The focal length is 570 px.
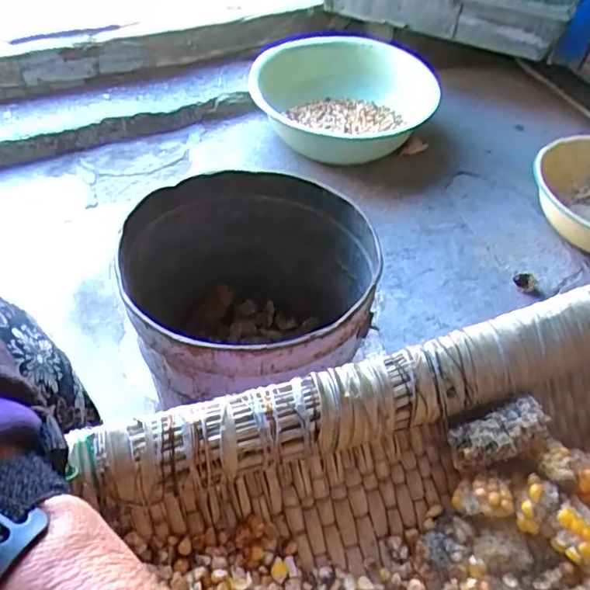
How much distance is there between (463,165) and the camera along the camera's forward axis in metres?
1.092

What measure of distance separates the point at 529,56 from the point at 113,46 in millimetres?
782

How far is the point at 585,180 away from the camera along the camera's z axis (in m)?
1.060

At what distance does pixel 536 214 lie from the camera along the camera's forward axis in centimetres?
101.1

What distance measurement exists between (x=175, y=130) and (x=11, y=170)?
29.0cm

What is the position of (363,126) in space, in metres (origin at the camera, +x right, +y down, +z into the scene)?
(0.132, -0.325, 1.104)

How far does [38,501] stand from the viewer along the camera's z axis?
7.21 inches

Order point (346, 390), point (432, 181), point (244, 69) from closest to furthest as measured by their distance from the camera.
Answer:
point (346, 390), point (432, 181), point (244, 69)

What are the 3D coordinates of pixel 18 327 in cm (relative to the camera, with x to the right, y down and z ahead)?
(-13.9, 1.6, 28.8)

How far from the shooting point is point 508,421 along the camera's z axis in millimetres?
301

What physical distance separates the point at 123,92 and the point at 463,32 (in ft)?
2.172

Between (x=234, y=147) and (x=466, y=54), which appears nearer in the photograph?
(x=234, y=147)

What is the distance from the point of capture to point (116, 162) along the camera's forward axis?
3.326ft

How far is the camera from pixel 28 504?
0.592 ft

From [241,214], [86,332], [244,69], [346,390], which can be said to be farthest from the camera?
[244,69]

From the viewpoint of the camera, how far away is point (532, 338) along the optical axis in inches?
12.08

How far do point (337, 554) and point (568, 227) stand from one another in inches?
30.26

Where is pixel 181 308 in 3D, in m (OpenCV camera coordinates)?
(-0.136, 0.016, 0.685)

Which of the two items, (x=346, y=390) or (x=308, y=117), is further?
(x=308, y=117)

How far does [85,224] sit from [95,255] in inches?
2.12

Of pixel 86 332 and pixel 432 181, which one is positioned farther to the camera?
pixel 432 181

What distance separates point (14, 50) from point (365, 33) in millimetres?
681

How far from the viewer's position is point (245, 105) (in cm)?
108.9
